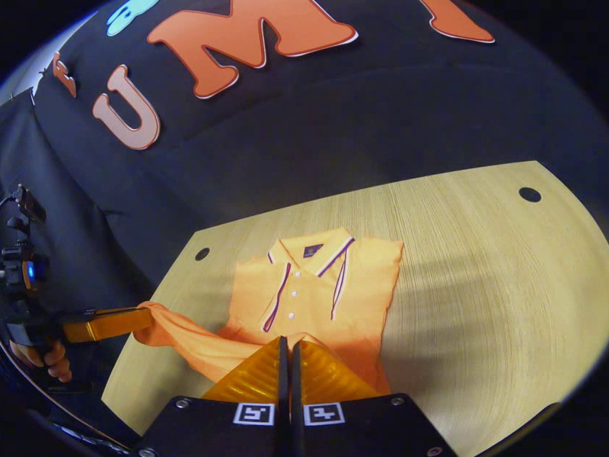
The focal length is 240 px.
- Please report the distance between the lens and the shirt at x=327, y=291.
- 0.339 m.
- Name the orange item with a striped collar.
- A polo shirt
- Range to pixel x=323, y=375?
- 0.092 m.
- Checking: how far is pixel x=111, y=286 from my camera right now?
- 0.608 m.
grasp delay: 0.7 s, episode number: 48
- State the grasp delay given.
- The grasp delay is 0.7 s.
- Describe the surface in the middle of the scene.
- A light wood-grain tabletop
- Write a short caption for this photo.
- Grippers handling an orange polo shirt
